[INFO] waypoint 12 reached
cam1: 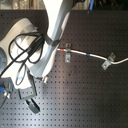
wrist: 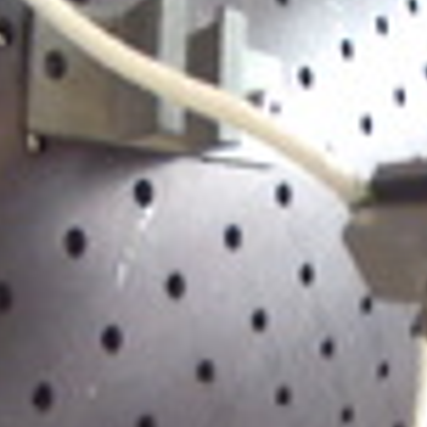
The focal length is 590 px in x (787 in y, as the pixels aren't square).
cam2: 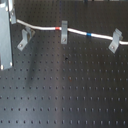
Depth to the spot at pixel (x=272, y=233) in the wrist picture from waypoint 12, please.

208 mm

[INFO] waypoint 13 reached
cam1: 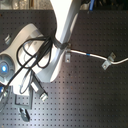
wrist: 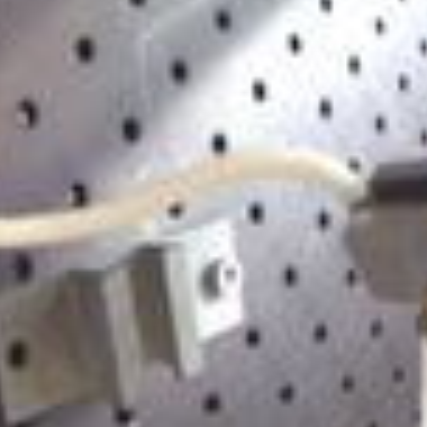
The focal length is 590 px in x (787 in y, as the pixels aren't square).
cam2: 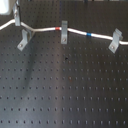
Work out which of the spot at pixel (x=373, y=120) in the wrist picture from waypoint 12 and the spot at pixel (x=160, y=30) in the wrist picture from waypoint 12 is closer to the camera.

the spot at pixel (x=160, y=30) in the wrist picture from waypoint 12

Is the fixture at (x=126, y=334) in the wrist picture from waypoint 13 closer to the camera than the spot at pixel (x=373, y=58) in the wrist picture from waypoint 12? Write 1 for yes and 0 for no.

1

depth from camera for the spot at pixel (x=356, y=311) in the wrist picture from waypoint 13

248 mm

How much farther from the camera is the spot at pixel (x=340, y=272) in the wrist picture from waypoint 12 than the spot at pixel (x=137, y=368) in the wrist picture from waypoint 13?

66 mm

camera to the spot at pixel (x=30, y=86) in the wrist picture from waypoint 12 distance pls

157 mm

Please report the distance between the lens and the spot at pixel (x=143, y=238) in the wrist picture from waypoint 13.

194 mm

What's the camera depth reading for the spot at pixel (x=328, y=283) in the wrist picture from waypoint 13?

239 mm

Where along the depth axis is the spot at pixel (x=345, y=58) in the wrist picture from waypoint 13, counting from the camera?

245 mm

